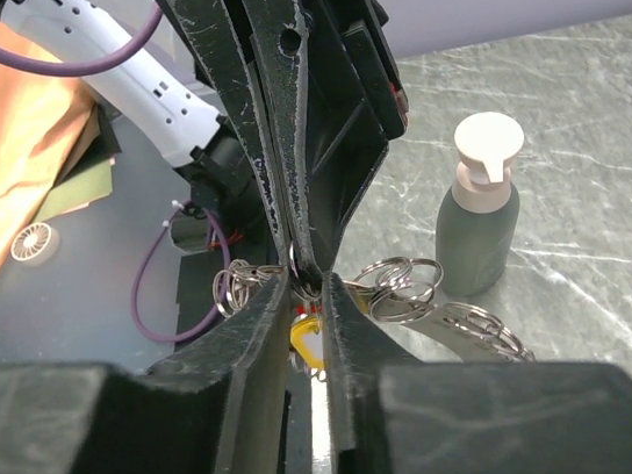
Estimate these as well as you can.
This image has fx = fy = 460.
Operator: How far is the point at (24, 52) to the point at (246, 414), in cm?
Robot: 89.6 cm
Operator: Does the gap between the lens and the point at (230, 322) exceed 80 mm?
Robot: yes
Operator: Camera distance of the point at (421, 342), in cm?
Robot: 46.8 cm
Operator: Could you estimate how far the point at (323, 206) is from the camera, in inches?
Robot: 6.3 in
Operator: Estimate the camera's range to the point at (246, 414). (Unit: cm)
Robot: 7.1 cm
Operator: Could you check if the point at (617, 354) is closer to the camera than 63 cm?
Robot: yes
